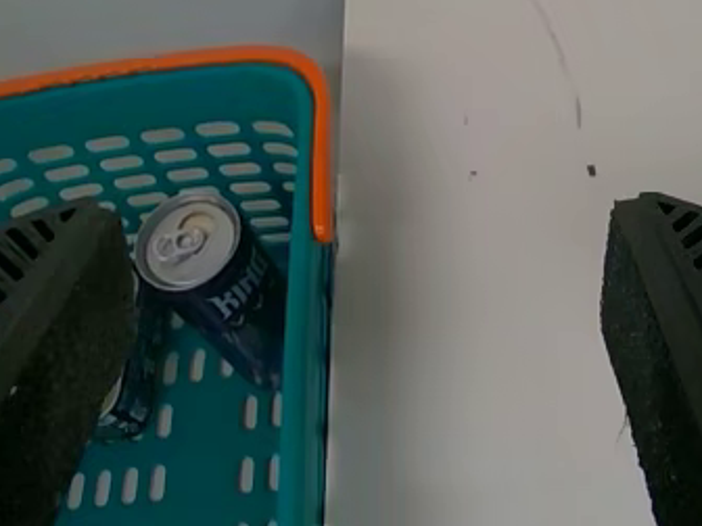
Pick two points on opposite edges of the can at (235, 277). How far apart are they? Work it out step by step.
Real size ~ 5.2 cm
Endpoints: (191, 324), (262, 250)
Apparent size = sqrt((262 - 191)**2 + (324 - 250)**2) = 103 px
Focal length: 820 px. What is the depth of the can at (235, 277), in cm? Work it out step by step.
Depth = focal length * real size / apparent size = 820 * 5.2 / 103 = 41.4 cm
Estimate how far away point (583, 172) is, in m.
0.401
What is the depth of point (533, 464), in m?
0.331
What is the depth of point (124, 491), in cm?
49.6
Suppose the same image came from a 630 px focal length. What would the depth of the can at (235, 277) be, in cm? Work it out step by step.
Depth = focal length * real size / apparent size = 630 * 5.2 / 103 = 31.8 cm
